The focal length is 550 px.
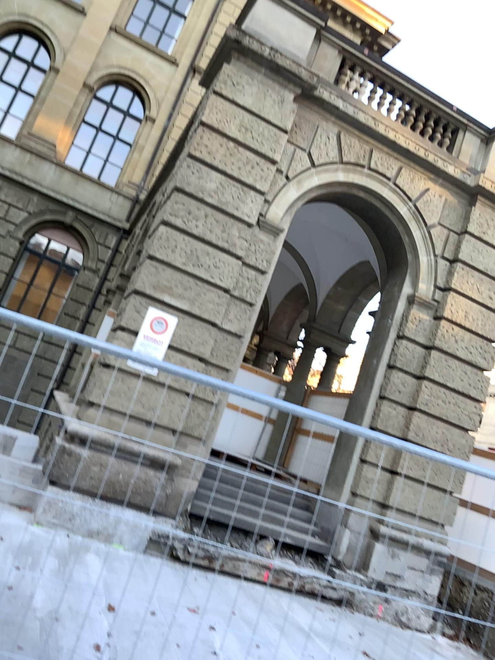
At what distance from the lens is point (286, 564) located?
7.22 feet

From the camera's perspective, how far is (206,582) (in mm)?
2191

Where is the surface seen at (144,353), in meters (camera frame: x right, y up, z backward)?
(-0.42, -0.12, -2.27)

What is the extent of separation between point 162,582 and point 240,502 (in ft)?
1.41

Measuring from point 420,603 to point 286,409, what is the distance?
959mm

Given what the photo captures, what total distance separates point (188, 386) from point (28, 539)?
819 mm

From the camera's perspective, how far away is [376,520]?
2.28 meters

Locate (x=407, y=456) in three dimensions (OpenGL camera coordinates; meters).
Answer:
(0.68, -0.57, -2.34)

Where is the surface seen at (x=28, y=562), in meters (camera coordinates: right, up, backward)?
(-0.82, -0.90, -2.08)

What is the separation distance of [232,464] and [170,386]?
41 centimetres

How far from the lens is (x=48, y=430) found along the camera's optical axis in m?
2.17

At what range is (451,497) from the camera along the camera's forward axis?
2.37m

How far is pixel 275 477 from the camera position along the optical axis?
7.46 ft

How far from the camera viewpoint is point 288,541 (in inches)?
87.8

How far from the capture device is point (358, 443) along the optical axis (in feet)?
7.64

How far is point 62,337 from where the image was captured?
2.22 metres
